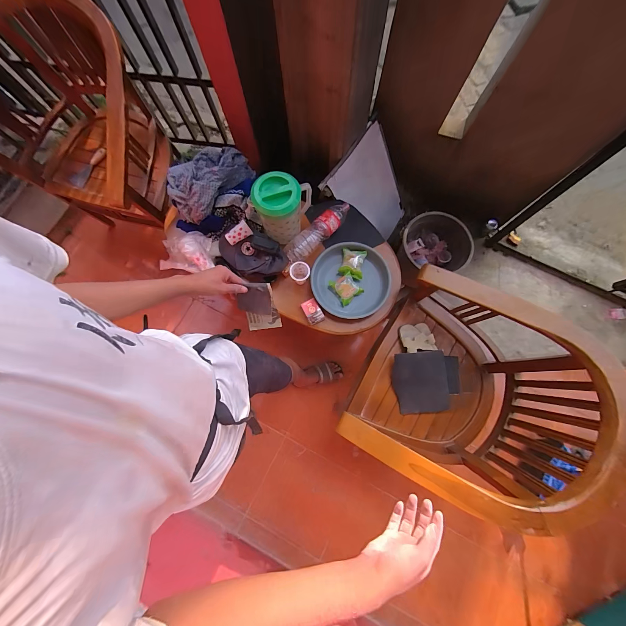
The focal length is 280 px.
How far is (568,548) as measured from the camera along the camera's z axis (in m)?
1.467

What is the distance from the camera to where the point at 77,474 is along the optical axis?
199mm

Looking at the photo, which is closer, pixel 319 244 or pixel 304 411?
pixel 319 244

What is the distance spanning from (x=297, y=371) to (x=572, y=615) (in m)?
1.708

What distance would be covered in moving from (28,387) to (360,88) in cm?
157.0

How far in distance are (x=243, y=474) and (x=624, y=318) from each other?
2.350 meters

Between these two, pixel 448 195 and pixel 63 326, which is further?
pixel 448 195

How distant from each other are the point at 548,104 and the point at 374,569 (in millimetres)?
1686

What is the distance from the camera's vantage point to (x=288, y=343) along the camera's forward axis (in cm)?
159.6

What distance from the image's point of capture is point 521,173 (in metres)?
1.400

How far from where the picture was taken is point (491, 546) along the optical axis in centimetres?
135.5

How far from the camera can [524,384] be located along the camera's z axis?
91.0cm

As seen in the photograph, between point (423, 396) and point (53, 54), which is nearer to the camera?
point (423, 396)

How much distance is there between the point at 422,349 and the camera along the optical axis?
1057 mm

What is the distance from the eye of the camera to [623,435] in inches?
24.94

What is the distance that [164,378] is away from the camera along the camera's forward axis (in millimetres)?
330

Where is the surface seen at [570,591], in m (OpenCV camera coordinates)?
(1.262, 1.364, 1.356)

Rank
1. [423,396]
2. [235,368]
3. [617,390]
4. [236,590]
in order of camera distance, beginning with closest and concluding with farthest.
[236,590] → [235,368] → [617,390] → [423,396]

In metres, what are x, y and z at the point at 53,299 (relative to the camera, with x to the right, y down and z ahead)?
(-0.214, -0.011, 0.228)

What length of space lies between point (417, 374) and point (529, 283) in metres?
1.234

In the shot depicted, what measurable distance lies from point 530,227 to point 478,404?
1.417 m

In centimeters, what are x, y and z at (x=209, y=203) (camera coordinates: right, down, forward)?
(-36.4, -38.4, 97.2)

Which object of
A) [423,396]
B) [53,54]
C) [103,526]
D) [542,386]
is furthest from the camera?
[53,54]
